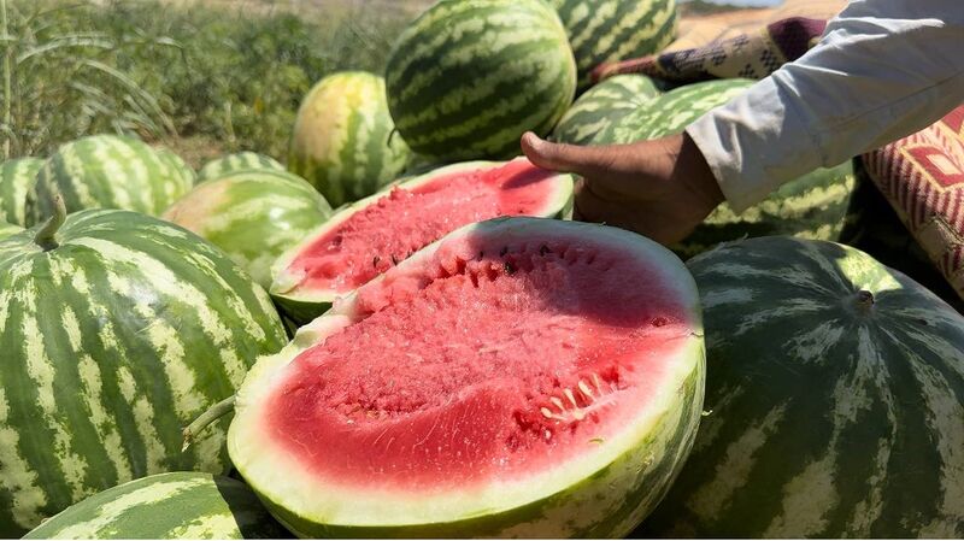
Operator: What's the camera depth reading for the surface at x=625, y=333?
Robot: 71.0 centimeters.
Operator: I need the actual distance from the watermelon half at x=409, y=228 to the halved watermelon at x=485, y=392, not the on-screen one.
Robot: Somewhere around 32.2 centimeters.
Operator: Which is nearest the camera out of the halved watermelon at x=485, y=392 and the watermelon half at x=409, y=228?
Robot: Going with the halved watermelon.
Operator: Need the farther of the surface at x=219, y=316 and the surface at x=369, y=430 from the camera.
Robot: The farther one is the surface at x=219, y=316.
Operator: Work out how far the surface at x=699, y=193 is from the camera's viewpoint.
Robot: 90.1 centimeters from the camera.
